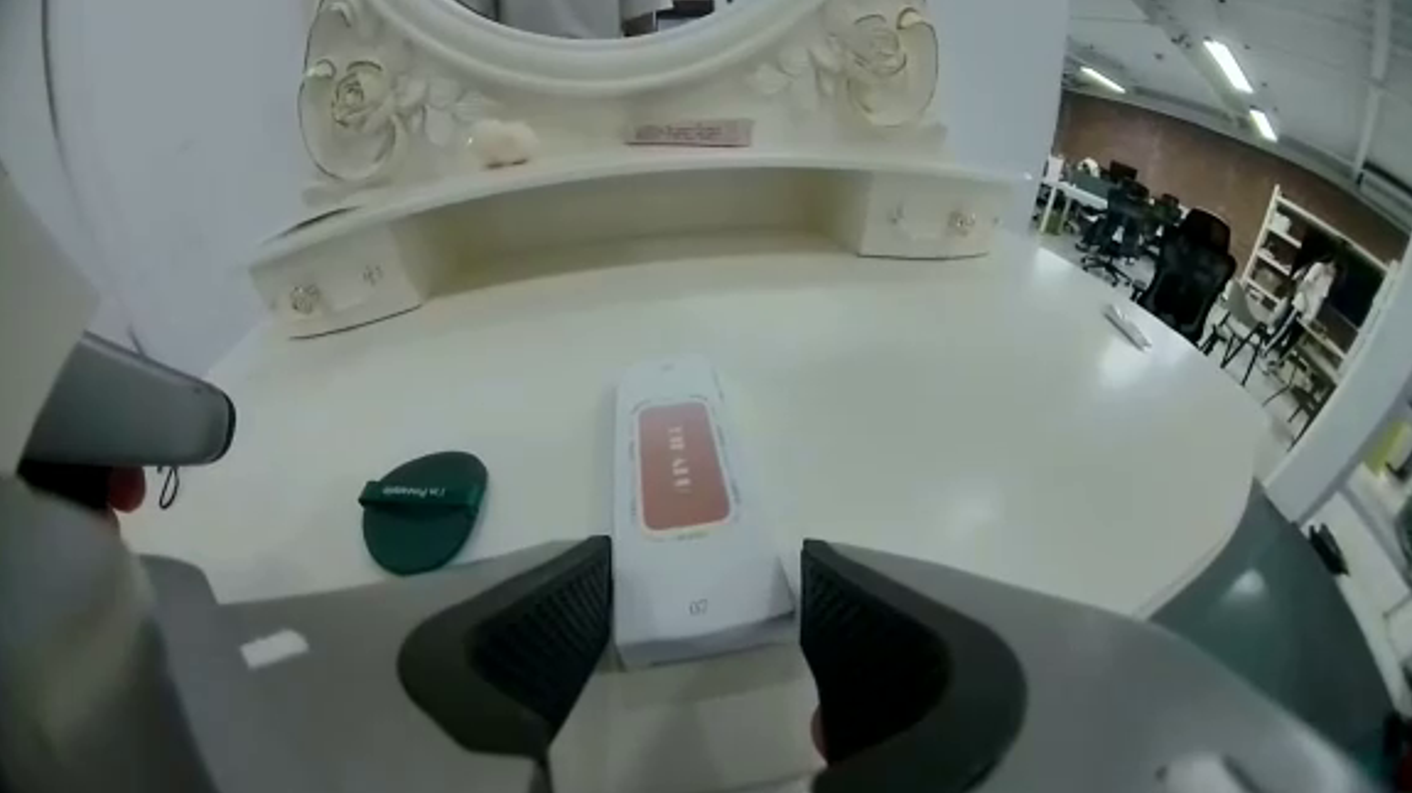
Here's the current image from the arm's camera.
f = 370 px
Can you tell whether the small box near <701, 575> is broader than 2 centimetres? yes
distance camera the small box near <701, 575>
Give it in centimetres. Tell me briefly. Close to 9.6 centimetres.
